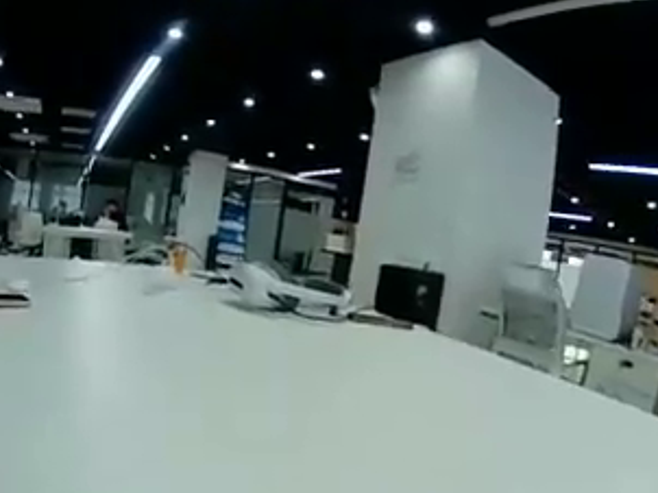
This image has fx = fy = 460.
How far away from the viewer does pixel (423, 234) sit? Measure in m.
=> 2.905 metres
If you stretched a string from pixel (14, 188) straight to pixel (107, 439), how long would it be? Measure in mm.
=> 6142 millimetres
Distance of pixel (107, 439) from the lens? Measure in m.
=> 0.291 metres
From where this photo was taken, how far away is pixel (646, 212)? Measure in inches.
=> 187.6 inches
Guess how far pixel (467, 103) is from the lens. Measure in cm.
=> 277.9 centimetres
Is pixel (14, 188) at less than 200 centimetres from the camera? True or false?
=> False
